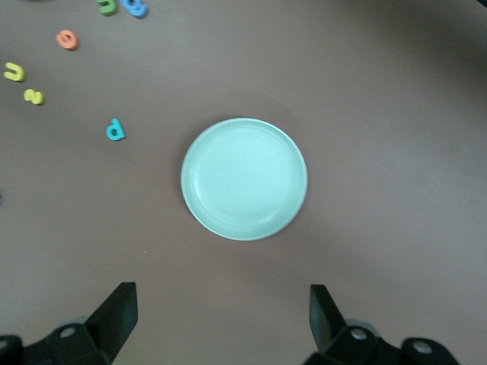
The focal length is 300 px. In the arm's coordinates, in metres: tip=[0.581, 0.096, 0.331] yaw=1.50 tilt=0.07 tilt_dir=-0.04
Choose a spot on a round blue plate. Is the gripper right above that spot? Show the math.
Round blue plate: pixel (244, 175)
Going straight down, the gripper lands at: (236, 183)
Error right in the picture ≈ 0.014 m
Error up in the picture ≈ 0.013 m
Picture right, in the arm's axes = (cos(yaw), sin(yaw)) = (cos(1.50), sin(1.50)) = (0.071, 0.997)
Picture up, in the arm's axes = (-sin(yaw), cos(yaw)) = (-0.997, 0.071)
Move = error right × picture right + error up × picture up = 0.014 × (0.071, 0.997) + 0.013 × (-0.997, 0.071) = (-0.012, 0.015) m
Target = tip + move = (0.581, 0.096) + (-0.012, 0.015) = (0.569, 0.111) m
Length of the move = √((-0.012)² + 0.015²) = 0.019 m
Lined up (within 0.02 m)? 0.019 < 0.02, so yes
